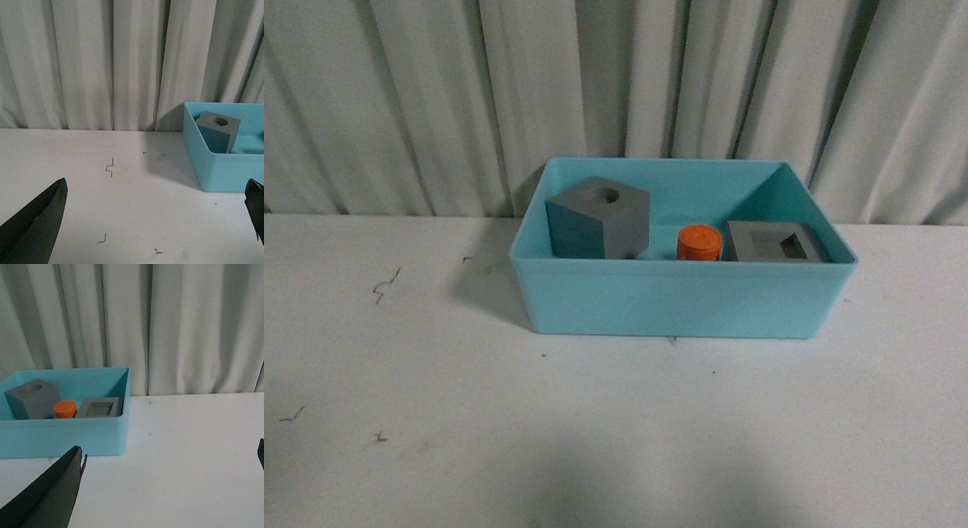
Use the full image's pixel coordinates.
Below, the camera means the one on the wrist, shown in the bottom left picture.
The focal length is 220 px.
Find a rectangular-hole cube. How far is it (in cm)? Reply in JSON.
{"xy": [99, 407], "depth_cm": 46.8}
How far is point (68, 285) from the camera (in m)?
0.474
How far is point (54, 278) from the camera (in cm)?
47.3
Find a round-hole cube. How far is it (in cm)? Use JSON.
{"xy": [32, 397], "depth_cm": 49.8}
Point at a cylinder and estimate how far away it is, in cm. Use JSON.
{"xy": [64, 409], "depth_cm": 45.2}
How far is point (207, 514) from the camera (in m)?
0.339
